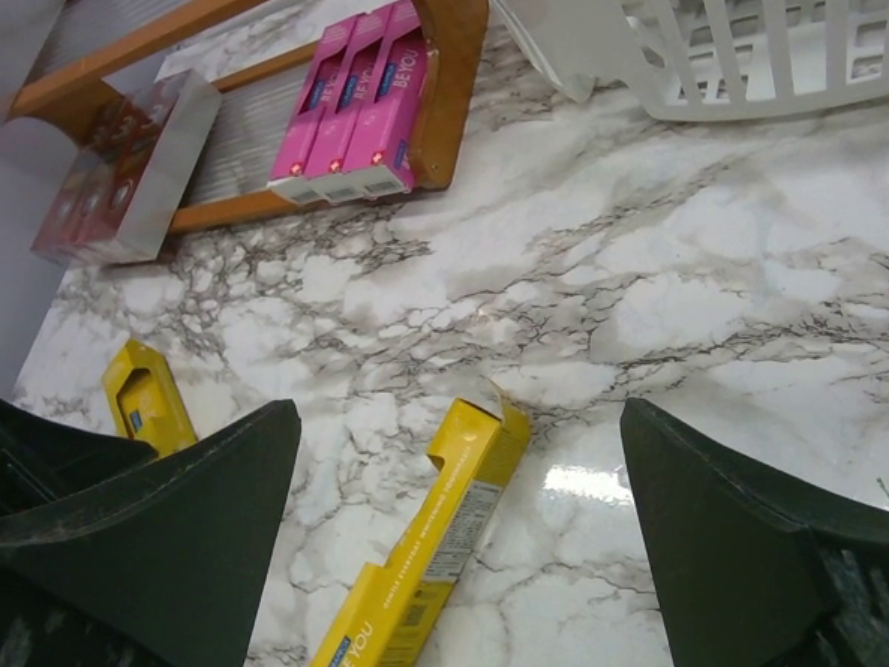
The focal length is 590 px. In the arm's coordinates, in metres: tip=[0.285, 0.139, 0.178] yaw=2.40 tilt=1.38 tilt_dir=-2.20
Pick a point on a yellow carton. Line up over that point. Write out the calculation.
Yellow carton: pixel (378, 633)
Going straight down, the gripper lands at: (638, 515)
Error right in the image ≈ -0.122 m
Error up in the image ≈ -0.048 m
Image right, in the arm's axes = (cos(yaw), sin(yaw)) = (cos(2.40), sin(2.40)) = (-0.737, 0.675)
Image up, in the arm's axes = (-sin(yaw), cos(yaw)) = (-0.675, -0.737)
Move = error right × image right + error up × image up = -0.122 × (-0.737, 0.675) + (-0.048) × (-0.675, -0.737) = (0.122, -0.047) m
Goal = tip + move = (0.285, 0.139) + (0.122, -0.047) = (0.407, 0.092) m
Length of the move = √(0.122² + (-0.047)²) = 0.131 m
Lined up already (within 0.02 m)? 0.131 ≥ 0.02, so no
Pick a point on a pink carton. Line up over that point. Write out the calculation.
Pink carton: pixel (288, 183)
Going straight down, the gripper lands at: (638, 515)
Error right in the image ≈ -0.205 m
Error up in the image ≈ 0.245 m
Image right, in the arm's axes = (cos(yaw), sin(yaw)) = (cos(2.40), sin(2.40)) = (-0.737, 0.675)
Image up, in the arm's axes = (-sin(yaw), cos(yaw)) = (-0.675, -0.737)
Move = error right × image right + error up × image up = -0.205 × (-0.737, 0.675) + 0.245 × (-0.675, -0.737) = (-0.014, -0.319) m
Goal = tip + move = (0.285, 0.139) + (-0.014, -0.319) = (0.271, -0.180) m
Length of the move = √((-0.014)² + (-0.319)²) = 0.319 m
Lined up already (within 0.02 m)? 0.319 ≥ 0.02, so no
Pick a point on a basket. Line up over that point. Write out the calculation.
Basket: pixel (678, 48)
Going straight down, the gripper lands at: (638, 515)
Error right in the image ≈ 0.069 m
Error up in the image ≈ 0.194 m
Image right, in the arm's axes = (cos(yaw), sin(yaw)) = (cos(2.40), sin(2.40)) = (-0.737, 0.675)
Image up, in the arm's axes = (-sin(yaw), cos(yaw)) = (-0.675, -0.737)
Move = error right × image right + error up × image up = 0.069 × (-0.737, 0.675) + 0.194 × (-0.675, -0.737) = (-0.182, -0.096) m
Goal = tip + move = (0.285, 0.139) + (-0.182, -0.096) = (0.103, 0.043) m
Length of the move = √((-0.182)² + (-0.096)²) = 0.206 m
Lined up already (within 0.02 m)? 0.206 ≥ 0.02, so no
